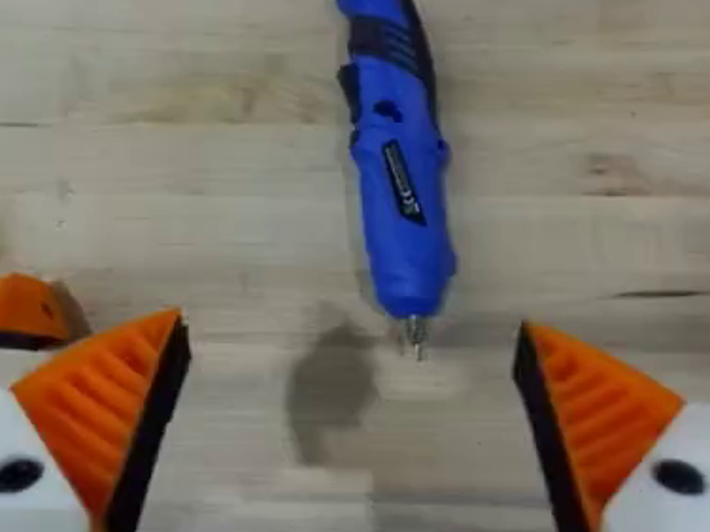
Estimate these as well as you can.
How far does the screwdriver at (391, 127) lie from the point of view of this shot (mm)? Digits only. 390
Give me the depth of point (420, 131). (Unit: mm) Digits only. 392
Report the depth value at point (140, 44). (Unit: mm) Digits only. 447
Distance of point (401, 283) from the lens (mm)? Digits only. 375
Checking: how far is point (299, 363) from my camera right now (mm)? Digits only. 411
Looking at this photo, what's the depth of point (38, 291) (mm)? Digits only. 399
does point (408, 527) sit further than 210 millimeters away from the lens Yes.
